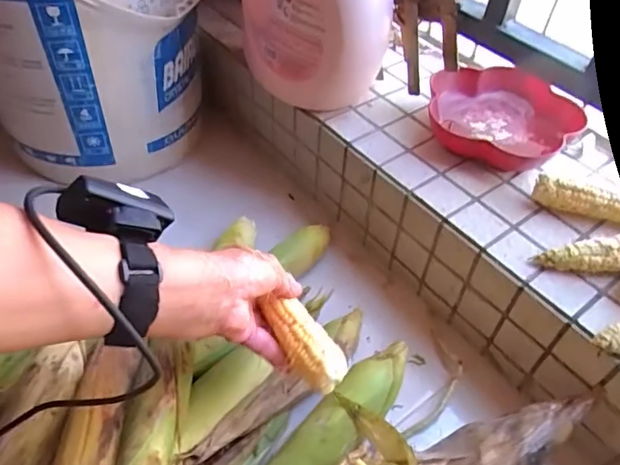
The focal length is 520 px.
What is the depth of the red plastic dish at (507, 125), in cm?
61.4
